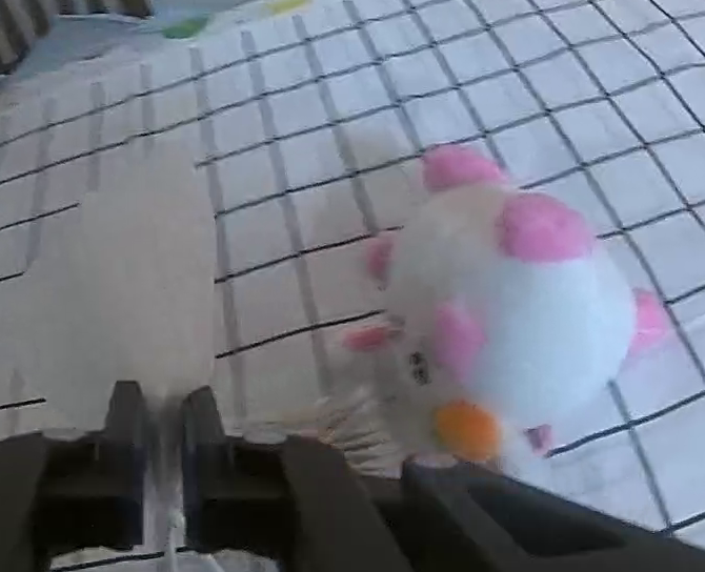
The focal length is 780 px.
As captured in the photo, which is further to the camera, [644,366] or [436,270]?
[644,366]

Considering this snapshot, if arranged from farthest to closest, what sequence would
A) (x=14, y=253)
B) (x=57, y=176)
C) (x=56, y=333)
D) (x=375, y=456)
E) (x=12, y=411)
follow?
(x=57, y=176) > (x=14, y=253) > (x=12, y=411) > (x=375, y=456) > (x=56, y=333)

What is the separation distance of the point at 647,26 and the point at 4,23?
0.993 metres

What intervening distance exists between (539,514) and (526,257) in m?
0.169

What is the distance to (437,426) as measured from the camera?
0.273 metres

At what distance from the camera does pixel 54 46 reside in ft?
3.312

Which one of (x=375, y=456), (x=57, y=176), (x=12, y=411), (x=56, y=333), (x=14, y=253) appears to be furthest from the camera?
(x=57, y=176)

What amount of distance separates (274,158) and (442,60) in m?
0.124

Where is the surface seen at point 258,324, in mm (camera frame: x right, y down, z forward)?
(-44, 18, 367)

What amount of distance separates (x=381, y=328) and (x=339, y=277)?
5.8cm

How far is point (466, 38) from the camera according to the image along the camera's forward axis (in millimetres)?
480

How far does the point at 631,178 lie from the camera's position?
1.241 feet

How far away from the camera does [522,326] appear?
247 mm

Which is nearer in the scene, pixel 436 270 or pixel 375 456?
pixel 436 270

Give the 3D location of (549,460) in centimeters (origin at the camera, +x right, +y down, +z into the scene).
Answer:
(7.9, 6.7, 29.4)

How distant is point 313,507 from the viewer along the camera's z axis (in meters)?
0.083

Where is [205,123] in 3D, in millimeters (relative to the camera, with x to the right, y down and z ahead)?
(-91, -102, 480)

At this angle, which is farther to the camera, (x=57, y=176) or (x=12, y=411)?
(x=57, y=176)

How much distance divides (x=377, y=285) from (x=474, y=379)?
120 mm

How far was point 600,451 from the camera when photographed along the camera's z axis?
292 millimetres

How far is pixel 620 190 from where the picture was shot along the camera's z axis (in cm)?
37.5

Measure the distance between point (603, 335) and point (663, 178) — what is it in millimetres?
153

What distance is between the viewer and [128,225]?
0.158 metres
